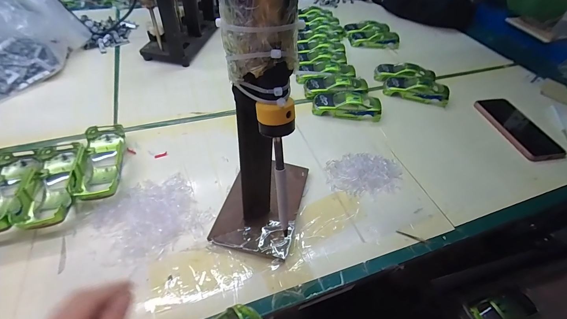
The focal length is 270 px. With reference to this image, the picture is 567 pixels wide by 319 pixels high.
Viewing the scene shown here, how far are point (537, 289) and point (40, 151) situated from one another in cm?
86.6

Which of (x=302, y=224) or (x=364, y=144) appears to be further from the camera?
(x=364, y=144)

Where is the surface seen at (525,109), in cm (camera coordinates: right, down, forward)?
(59.7, -12.4, 67.7)

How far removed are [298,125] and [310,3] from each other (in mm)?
601

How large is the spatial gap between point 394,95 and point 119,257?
560mm

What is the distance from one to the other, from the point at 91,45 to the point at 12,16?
0.459 ft

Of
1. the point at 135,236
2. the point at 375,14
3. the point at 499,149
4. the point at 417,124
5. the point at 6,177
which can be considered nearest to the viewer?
the point at 135,236

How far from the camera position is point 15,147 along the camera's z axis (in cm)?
41.6

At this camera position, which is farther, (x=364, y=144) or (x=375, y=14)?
(x=375, y=14)

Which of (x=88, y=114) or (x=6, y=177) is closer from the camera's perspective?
(x=6, y=177)

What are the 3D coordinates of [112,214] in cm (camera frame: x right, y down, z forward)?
(-22.1, 7.2, 35.5)

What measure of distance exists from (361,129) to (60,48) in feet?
2.015

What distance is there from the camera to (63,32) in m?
0.555

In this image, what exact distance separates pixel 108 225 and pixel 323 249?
274mm

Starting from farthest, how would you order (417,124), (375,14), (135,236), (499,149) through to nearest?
(375,14) > (417,124) > (499,149) > (135,236)

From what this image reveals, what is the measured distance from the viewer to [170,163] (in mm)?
426

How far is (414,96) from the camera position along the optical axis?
0.564 m

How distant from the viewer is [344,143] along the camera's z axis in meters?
0.483

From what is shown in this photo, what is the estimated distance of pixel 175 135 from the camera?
466 millimetres

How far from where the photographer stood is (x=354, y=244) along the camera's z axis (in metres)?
0.359

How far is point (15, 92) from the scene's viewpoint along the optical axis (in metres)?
0.499

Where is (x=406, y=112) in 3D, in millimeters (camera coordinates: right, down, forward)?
(246, -94, 551)

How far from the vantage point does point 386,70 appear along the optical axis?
604mm
